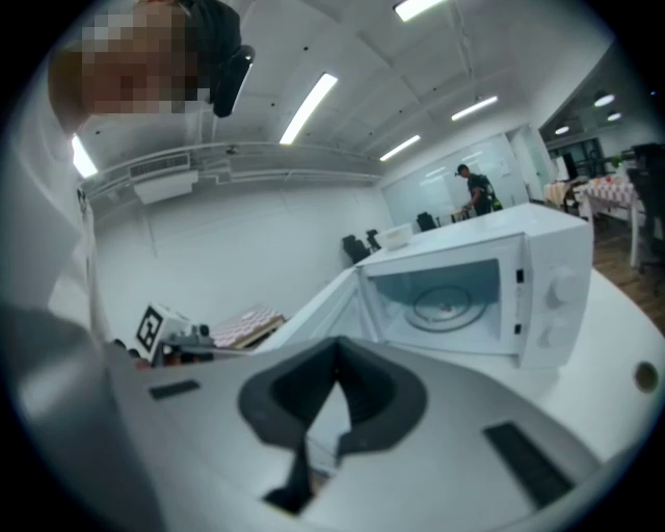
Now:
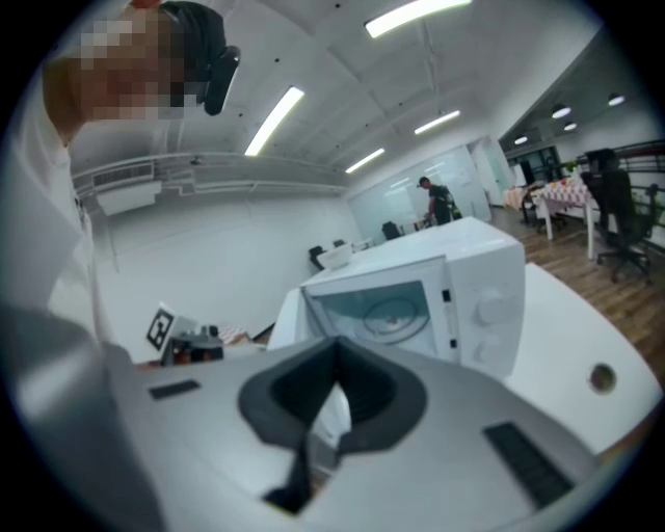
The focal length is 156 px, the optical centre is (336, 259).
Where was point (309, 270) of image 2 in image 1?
[341, 259]
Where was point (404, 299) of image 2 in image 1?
[457, 287]
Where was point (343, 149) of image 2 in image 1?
[377, 136]
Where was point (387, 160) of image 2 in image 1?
[422, 148]
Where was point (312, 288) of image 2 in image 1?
[370, 267]
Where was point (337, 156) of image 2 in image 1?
[370, 144]
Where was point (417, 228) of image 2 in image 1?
[454, 219]
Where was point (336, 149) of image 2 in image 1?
[369, 136]
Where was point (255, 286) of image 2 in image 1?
[288, 272]
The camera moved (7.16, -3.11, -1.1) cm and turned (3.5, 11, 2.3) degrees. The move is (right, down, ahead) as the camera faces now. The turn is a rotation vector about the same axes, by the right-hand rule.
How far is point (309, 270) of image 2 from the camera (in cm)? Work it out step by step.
Same point in image 1: (341, 259)
Lens distortion: small
Without the rotation = (341, 259) rotated by (-3.5, -11, -2.3) degrees = (311, 269)
Parallax in x = 311 - 309 = 2 px, too small to triangulate
Depth by eye: about 393.1 cm
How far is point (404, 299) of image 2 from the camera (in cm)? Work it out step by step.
Same point in image 1: (457, 287)
Lens distortion: too large to triangulate
Depth by eye: about 50.8 cm
